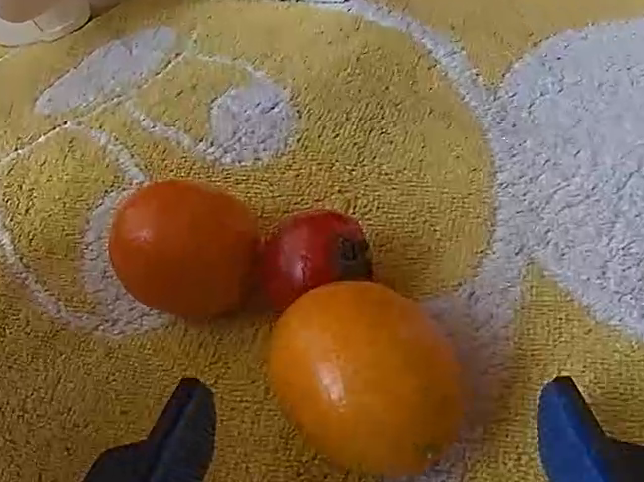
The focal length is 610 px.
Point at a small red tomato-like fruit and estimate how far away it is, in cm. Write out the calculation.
Position in the image: (312, 255)
Edge pixels: (260, 272), (363, 236)
Span in the image = √((363 − 260)² + (272 − 236)²) = 109 px
True span ≈ 2.7 cm
Depth = focal length × true span / span in the image = 610 × 2.7 / 109 = 15.1 cm
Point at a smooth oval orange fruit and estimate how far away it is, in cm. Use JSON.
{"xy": [364, 373], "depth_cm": 11.6}
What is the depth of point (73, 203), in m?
0.196
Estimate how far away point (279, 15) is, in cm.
26.0
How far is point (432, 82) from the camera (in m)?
0.212
